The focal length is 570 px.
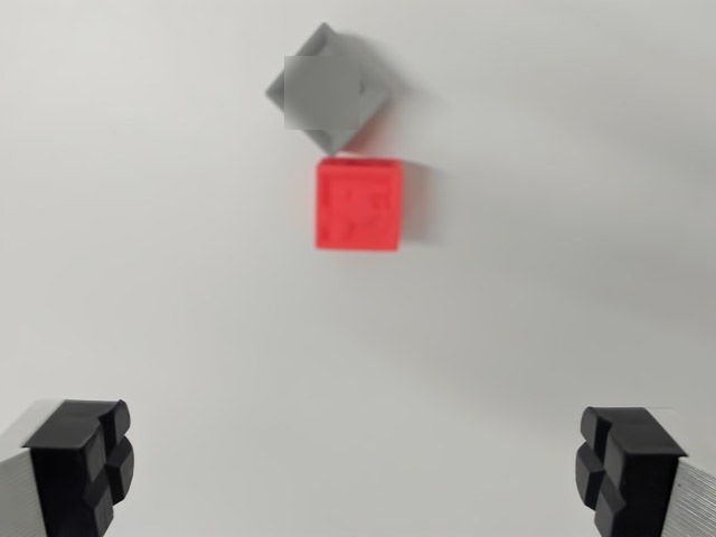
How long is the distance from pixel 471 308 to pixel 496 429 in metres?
0.107

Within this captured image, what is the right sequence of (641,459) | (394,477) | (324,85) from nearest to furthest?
(641,459)
(324,85)
(394,477)

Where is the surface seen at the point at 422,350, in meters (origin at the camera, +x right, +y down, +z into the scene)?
(0.043, 0.063, 0.443)

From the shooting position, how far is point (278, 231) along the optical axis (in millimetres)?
416

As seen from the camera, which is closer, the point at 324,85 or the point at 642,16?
the point at 324,85

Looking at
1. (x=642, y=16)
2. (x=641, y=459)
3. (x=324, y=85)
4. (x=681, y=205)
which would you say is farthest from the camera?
(x=681, y=205)

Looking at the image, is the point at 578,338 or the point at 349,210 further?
the point at 578,338

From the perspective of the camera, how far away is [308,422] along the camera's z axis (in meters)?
0.460

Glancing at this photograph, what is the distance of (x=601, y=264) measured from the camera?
1.390ft

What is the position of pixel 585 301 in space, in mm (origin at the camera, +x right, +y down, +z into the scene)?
(166, 24, 432)

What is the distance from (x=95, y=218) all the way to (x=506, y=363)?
32.7cm

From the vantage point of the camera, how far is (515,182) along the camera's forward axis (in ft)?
1.335

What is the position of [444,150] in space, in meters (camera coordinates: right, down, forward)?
(0.055, -0.085, 0.400)

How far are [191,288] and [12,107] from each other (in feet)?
0.561

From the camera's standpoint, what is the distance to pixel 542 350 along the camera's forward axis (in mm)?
443

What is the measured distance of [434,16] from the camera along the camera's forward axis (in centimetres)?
37.6

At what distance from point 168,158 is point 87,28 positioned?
0.096 metres

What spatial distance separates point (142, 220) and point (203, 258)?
0.050 meters

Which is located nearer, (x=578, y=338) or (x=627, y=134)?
(x=627, y=134)

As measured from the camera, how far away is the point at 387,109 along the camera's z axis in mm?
392

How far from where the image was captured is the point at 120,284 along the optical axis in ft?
1.402

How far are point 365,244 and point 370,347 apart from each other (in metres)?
0.109

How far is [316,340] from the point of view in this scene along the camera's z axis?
1.446 ft
